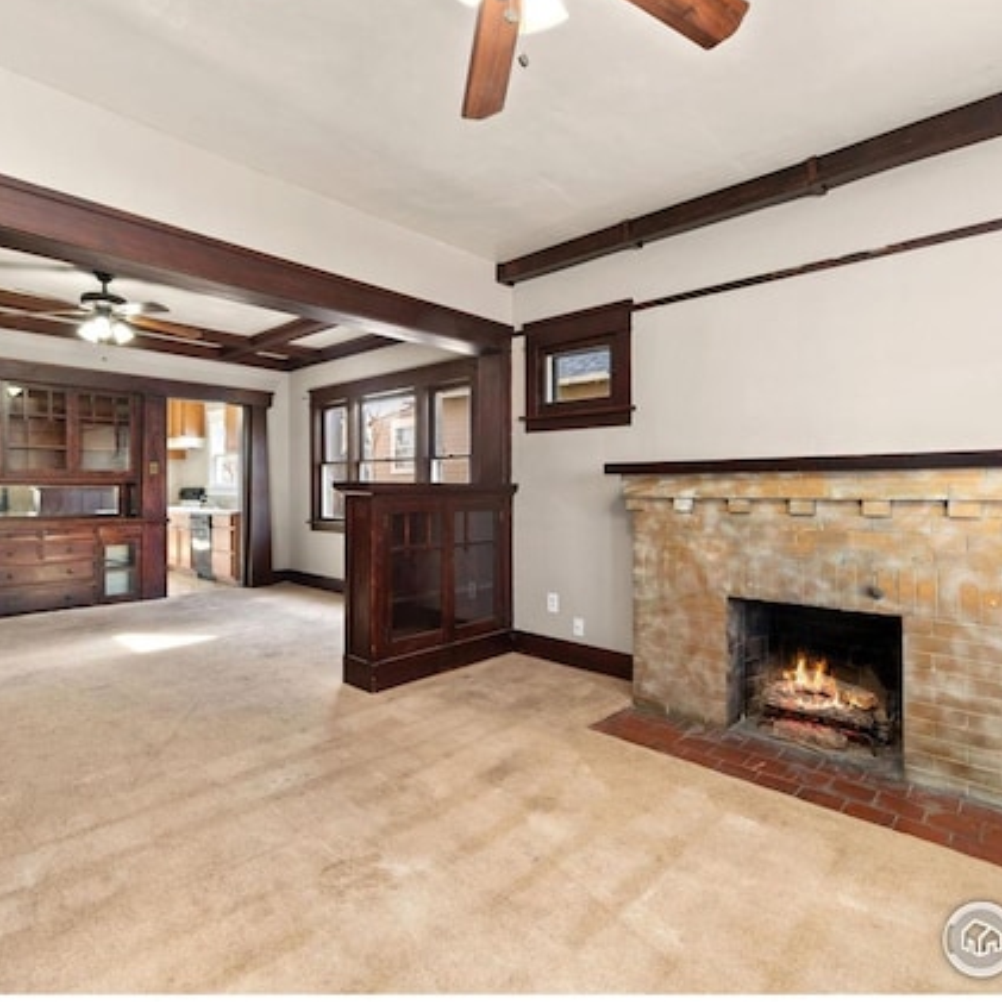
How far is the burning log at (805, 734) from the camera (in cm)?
293.4
